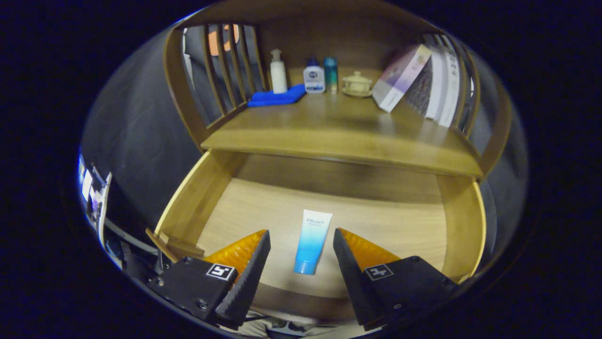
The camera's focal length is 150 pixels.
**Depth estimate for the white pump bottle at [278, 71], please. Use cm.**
35.5 centimetres.

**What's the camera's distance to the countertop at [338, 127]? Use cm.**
23.2 centimetres.

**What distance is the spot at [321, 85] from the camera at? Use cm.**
37.7 centimetres.

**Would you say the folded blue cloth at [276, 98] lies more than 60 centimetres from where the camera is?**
Nope.

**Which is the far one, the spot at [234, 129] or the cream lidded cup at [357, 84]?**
The cream lidded cup at [357, 84].

